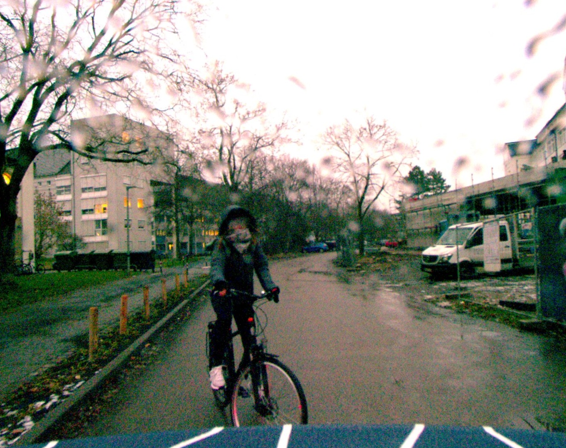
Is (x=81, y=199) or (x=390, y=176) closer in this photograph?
(x=390, y=176)

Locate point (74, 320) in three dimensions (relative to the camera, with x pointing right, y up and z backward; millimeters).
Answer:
(-4428, -2043, -8383)

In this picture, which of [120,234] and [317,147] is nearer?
[317,147]

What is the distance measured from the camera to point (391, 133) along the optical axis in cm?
2990

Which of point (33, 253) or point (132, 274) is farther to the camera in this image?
point (33, 253)

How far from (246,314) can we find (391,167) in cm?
2462

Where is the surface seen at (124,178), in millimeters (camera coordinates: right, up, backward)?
(-21994, 6245, -54783)

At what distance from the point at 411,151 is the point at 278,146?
9462 mm

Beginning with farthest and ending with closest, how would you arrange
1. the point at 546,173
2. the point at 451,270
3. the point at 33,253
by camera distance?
the point at 33,253 > the point at 546,173 > the point at 451,270

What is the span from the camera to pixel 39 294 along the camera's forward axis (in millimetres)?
12587

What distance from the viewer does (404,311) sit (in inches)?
366

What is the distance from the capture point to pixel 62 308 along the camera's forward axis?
32.8ft

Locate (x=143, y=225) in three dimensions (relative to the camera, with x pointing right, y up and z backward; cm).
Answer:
(-2038, -27, -5765)

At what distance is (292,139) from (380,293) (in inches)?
760

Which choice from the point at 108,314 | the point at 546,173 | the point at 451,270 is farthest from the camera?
the point at 546,173

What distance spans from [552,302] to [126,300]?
1000 cm

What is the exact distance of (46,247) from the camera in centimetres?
4672

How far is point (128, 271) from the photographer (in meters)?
23.1

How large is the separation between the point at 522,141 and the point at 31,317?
88139 mm

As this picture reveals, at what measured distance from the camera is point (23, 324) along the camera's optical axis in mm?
8052

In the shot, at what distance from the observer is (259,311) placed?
314 centimetres

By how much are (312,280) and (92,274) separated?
12.3 metres

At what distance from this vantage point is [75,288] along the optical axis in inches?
561
